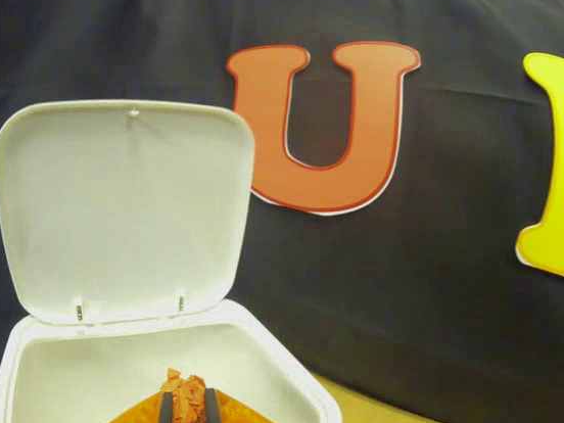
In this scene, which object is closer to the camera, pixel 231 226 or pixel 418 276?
pixel 231 226

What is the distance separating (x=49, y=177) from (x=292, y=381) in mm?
255

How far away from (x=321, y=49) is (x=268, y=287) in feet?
1.513

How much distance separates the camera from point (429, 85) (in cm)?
38.5

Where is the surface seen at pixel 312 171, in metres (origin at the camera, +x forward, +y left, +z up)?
(0.495, -0.048, 0.069)

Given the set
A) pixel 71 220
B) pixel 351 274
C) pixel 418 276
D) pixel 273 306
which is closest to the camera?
pixel 71 220

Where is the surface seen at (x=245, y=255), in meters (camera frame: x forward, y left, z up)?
(0.578, 0.064, -0.090)

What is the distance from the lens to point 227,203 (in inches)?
11.31

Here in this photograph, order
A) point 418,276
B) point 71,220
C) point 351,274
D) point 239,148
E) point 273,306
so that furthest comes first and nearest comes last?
point 273,306 → point 351,274 → point 418,276 → point 239,148 → point 71,220

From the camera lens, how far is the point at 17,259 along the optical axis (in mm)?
199

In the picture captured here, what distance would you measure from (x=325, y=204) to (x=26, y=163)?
39.4 centimetres

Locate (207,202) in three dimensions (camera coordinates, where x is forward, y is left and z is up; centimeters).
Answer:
(27.8, 6.4, 0.9)

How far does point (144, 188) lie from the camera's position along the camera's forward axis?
24.5 cm

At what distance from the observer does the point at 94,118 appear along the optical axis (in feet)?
0.680

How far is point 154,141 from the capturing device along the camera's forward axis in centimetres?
23.9

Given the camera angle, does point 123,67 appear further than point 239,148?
Yes

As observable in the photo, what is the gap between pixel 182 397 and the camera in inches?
4.75

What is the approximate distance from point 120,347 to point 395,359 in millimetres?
410

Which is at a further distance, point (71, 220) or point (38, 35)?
point (38, 35)

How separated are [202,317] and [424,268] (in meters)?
0.305

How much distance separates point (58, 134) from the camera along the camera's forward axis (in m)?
0.195

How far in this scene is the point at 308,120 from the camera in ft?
1.607

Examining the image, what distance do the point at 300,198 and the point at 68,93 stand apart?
49.0 cm
